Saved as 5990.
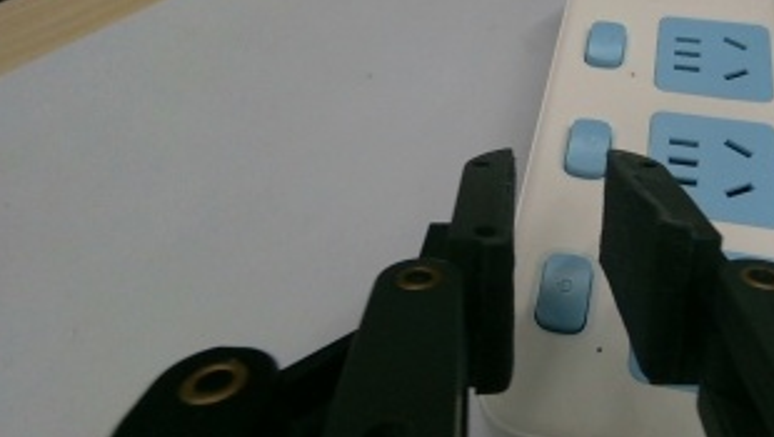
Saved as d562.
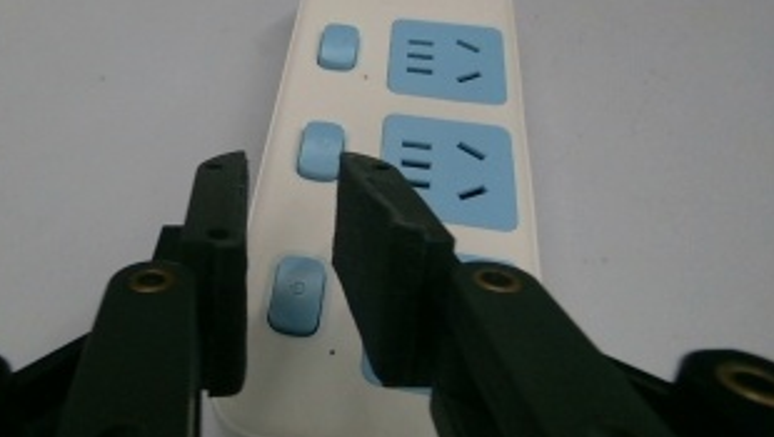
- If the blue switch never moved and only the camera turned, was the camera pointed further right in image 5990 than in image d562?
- no
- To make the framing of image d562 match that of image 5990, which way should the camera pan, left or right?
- left
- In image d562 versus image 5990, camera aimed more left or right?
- right
